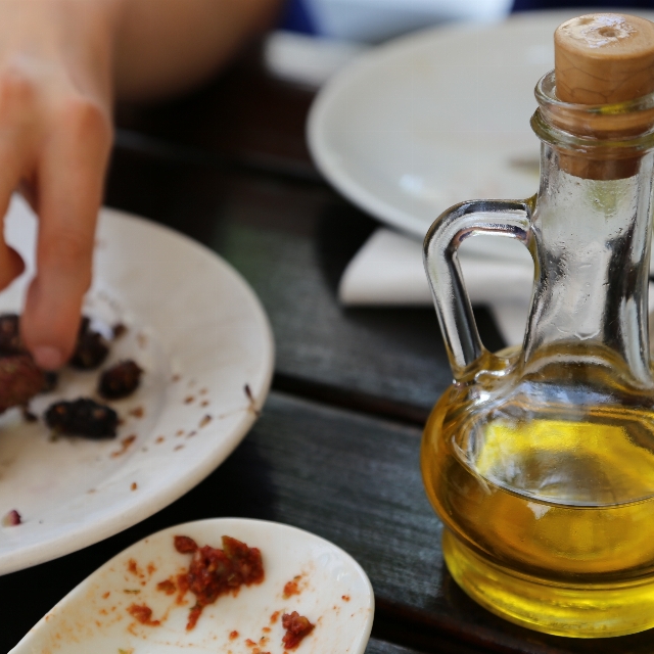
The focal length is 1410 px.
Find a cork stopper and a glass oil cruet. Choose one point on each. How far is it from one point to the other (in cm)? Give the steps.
Cork stopper: pixel (606, 77), depth ~ 32.5 cm
Glass oil cruet: pixel (585, 377), depth ~ 36.9 cm
Gap across the image ~ 7.1 cm
Depth gap = 36.9 - 32.5 = 4.4 cm
Straight-line distance = sqrt(gap across the image**2 + depth gap**2) = sqrt(7.1**2 + 4.4**2) = 8.4 cm
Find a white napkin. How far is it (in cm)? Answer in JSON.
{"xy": [482, 280], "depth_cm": 51.1}
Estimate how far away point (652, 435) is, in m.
0.37
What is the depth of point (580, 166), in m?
0.34
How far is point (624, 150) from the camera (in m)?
0.33
